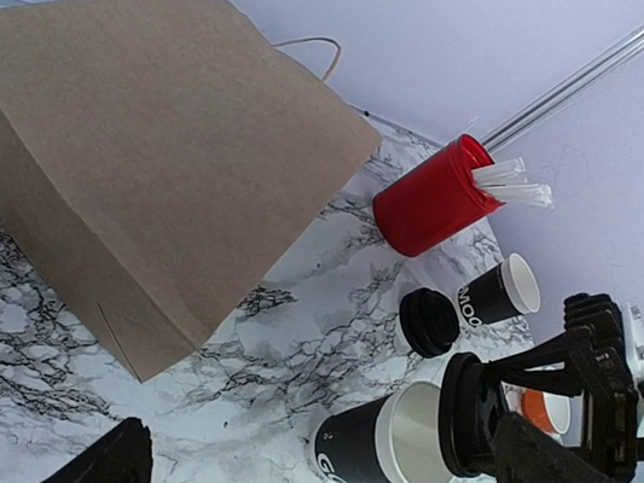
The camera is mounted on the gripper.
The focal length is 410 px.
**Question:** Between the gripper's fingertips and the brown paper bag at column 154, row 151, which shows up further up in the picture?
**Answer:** The brown paper bag at column 154, row 151 is further up in the picture.

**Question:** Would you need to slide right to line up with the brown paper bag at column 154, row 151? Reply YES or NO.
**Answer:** NO

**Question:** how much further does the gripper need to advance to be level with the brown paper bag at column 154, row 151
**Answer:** Close to 0.164 m.

